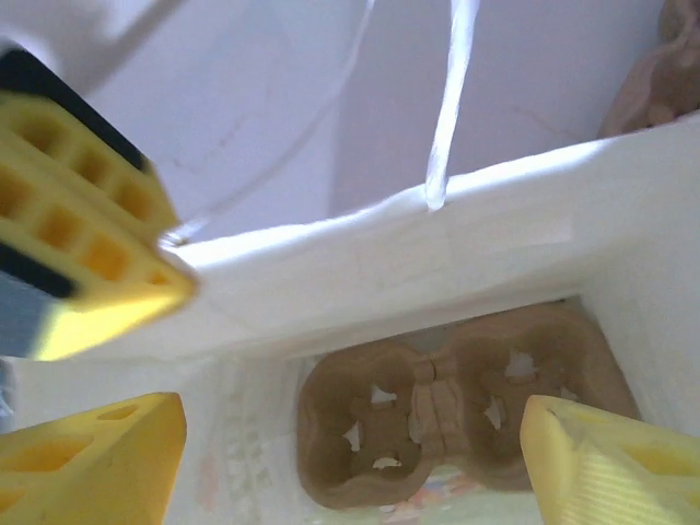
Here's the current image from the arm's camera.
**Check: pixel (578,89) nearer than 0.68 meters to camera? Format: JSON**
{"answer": true}

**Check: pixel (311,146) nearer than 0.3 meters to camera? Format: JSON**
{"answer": false}

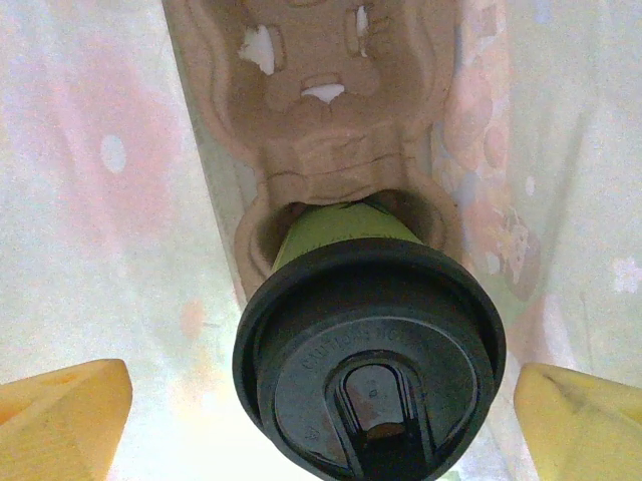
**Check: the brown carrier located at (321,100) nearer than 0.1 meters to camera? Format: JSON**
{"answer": false}

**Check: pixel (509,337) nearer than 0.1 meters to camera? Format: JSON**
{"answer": false}

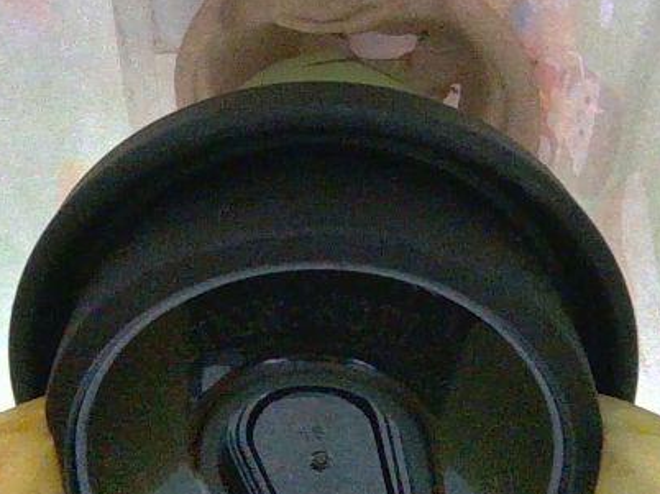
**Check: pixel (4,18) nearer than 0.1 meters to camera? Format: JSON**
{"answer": false}

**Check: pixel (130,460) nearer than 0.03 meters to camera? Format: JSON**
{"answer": false}

